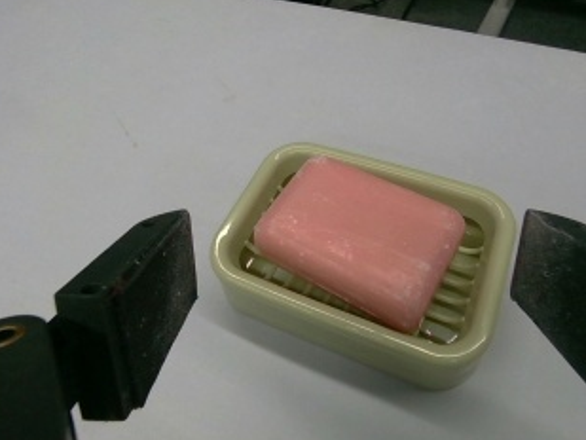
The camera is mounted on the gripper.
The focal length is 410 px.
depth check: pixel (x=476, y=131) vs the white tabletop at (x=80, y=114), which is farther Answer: white tabletop at (x=80, y=114)
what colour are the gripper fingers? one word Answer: Black
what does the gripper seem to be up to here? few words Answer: Reaching to grasp a soap dish
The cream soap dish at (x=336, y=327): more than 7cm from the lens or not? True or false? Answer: true
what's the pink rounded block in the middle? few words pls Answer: A bar of soap
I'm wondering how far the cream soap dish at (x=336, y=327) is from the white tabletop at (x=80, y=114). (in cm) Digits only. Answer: 25.3
